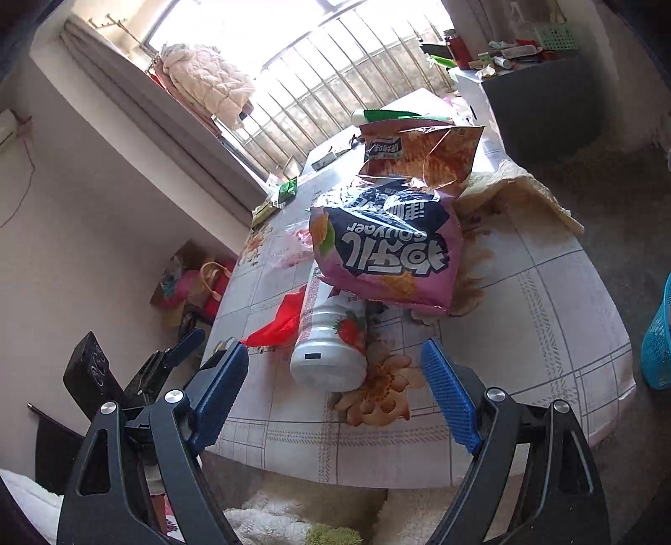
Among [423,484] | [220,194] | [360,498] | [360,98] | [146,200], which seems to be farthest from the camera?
[360,98]

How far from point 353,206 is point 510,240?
0.157 m

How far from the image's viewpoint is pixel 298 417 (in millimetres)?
248

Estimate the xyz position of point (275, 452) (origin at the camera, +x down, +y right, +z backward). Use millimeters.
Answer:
(195, -64, -235)

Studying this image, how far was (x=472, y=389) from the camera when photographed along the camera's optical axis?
0.075 metres

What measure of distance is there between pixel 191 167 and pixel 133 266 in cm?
75.4

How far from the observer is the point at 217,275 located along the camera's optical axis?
1.248m

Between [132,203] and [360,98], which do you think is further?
[360,98]

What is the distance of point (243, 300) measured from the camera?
47.4 centimetres

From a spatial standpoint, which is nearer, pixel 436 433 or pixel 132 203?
pixel 436 433

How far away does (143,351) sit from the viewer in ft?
4.026

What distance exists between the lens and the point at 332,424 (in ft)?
0.721

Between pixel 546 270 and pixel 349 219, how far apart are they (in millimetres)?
181

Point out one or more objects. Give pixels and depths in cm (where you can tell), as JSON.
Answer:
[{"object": "bottle", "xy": [331, 340], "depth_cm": 20.2}, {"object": "pink bag", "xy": [386, 252], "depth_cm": 18.8}, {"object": "blue basket", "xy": [659, 340]}]

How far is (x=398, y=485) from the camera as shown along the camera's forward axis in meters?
0.150

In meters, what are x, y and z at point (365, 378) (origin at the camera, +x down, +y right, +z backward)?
(0.096, 0.031, -0.229)

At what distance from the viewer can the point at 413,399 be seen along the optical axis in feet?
0.623

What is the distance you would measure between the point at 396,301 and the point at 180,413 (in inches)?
6.16
